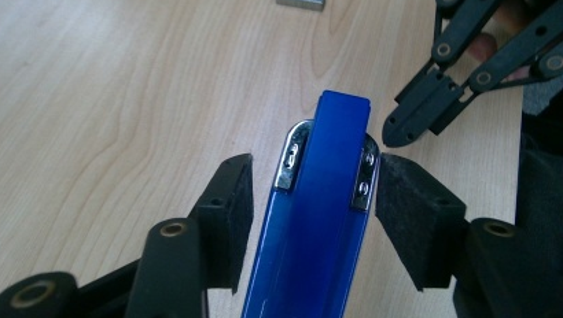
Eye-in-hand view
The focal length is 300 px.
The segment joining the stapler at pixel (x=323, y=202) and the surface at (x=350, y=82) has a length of 11 centimeters.
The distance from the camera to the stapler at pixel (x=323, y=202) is 12 centimeters.
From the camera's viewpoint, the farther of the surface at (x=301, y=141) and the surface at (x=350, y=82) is the surface at (x=350, y=82).
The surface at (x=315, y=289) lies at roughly 12 centimeters from the camera.
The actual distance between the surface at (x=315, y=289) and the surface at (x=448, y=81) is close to 10 centimeters.
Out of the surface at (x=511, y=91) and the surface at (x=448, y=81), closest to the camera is the surface at (x=448, y=81).
